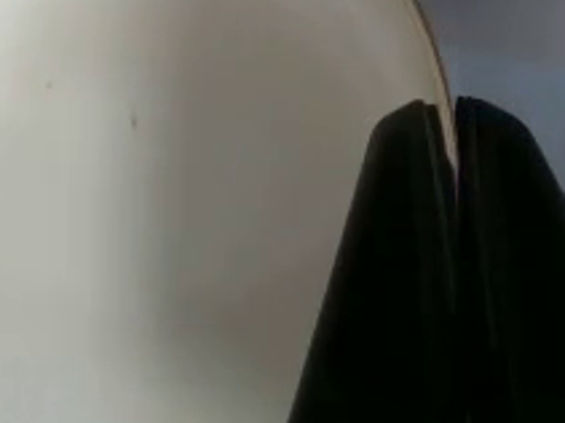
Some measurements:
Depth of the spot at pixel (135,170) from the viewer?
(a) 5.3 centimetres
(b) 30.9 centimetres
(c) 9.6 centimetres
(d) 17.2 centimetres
(d) 17.2 centimetres
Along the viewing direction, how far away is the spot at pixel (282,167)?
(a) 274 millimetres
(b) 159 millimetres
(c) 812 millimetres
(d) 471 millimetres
(b) 159 millimetres
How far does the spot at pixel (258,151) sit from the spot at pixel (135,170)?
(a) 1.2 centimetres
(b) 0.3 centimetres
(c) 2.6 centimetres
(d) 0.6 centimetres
(c) 2.6 centimetres
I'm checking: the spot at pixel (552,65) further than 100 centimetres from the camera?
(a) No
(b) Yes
(a) No
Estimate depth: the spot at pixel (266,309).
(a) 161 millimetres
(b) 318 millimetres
(a) 161 millimetres
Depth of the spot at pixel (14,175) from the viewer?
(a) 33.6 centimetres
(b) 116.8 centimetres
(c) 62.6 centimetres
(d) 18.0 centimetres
(d) 18.0 centimetres
